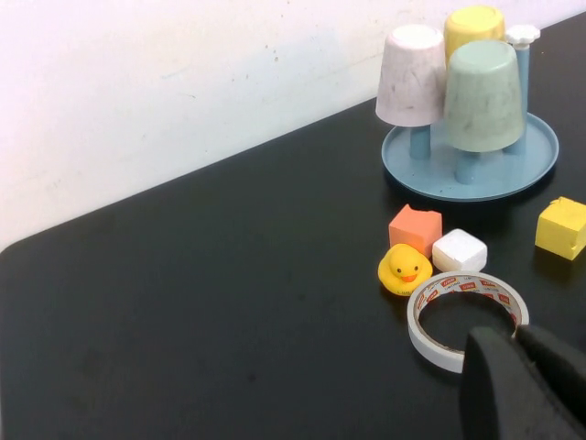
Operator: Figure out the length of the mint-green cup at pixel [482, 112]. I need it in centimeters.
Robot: My estimate is 10.3 centimeters.
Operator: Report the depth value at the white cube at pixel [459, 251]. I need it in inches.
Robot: Maybe 20.0 inches.
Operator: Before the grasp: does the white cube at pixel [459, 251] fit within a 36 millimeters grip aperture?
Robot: no
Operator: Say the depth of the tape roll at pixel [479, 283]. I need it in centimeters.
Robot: It's roughly 49.7 centimeters from the lens.
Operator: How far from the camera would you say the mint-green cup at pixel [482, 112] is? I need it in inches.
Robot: The depth is 20.7 inches.
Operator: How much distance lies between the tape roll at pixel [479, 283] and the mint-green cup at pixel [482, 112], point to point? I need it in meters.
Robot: ~0.161 meters
